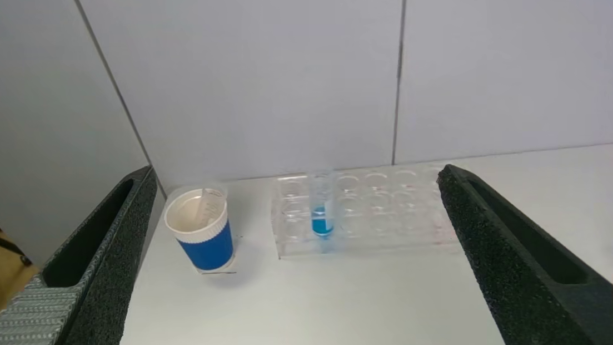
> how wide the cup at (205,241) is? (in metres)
0.069 m
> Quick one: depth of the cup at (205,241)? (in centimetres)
43.7 cm
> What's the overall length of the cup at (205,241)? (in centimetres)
11.3 cm
